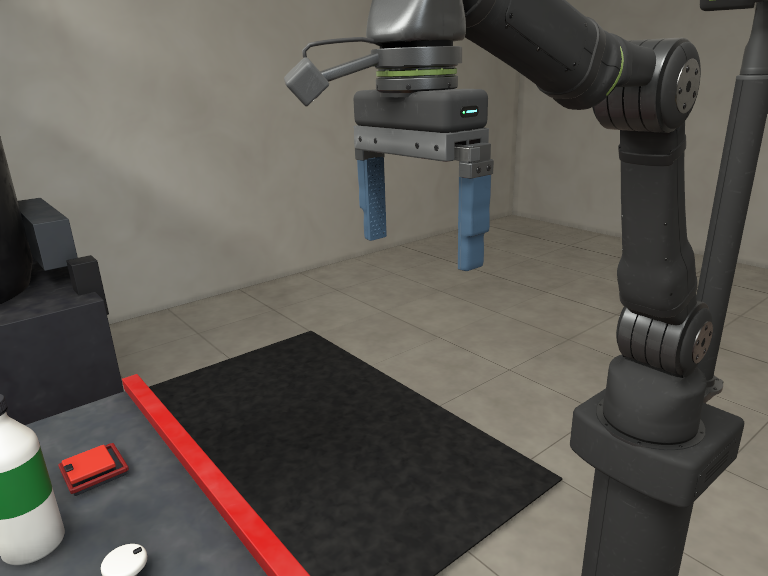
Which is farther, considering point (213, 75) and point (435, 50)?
point (213, 75)

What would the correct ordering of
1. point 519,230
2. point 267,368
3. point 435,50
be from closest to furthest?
point 435,50
point 267,368
point 519,230

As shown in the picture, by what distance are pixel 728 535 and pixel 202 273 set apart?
10.430 ft

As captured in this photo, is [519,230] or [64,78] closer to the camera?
[64,78]

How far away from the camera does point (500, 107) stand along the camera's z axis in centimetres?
524.0

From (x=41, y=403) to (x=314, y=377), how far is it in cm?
153.0

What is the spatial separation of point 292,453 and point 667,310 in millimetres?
1747

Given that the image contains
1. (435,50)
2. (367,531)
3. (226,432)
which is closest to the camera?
(435,50)

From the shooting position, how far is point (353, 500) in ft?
6.589

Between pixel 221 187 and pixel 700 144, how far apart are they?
136.63 inches

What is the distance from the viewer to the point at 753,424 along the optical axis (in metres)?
2.378

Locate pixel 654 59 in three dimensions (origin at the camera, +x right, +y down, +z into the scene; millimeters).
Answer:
(297, -251, 626)

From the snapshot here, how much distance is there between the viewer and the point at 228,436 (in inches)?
93.72

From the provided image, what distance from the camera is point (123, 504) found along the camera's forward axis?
2.683 feet

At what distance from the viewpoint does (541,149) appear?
17.415 feet

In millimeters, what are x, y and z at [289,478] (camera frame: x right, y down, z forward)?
(-352, 709, 2126)

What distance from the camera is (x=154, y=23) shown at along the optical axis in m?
3.234

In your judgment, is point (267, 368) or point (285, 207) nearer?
point (267, 368)

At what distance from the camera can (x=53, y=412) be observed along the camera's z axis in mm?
1394

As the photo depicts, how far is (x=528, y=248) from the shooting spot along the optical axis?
185.22 inches

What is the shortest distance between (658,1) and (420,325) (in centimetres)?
306.9

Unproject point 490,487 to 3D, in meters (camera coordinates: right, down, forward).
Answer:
(0.382, 0.716, 2.050)

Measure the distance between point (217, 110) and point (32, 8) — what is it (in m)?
1.060
